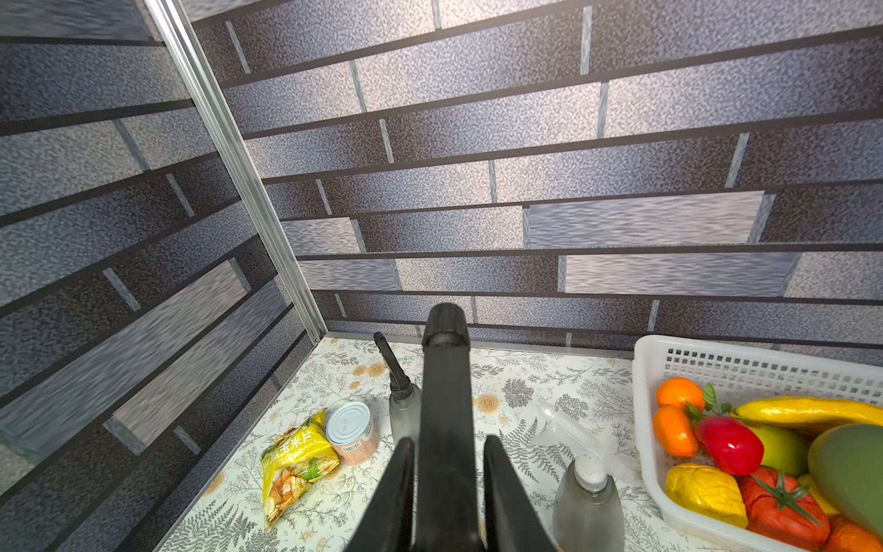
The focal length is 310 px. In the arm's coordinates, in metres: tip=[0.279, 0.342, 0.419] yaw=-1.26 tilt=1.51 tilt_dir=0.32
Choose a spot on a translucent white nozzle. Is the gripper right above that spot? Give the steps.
Translucent white nozzle: at (591, 443)
Going straight down, the gripper lands at: (447, 454)
Gap right in the picture ≈ 0.103 m
Gap up in the picture ≈ 0.124 m
Picture right, in the arm's axes = (cos(yaw), sin(yaw)) = (cos(-1.26), sin(-1.26)) = (0.306, -0.952)
Picture up, in the arm's axes = (-sin(yaw), cos(yaw)) = (0.952, 0.306)
Move = gap right × picture right + gap up × picture up = 0.103 × (0.306, -0.952) + 0.124 × (0.952, 0.306) = (0.150, -0.060) m
Target = tip + move = (0.279, 0.342) + (0.150, -0.060) = (0.429, 0.282) m
Distance to move = √(0.150² + (-0.060)²) = 0.162 m
Lined up (within 0.02 m)? 0.162 ≥ 0.02, so no
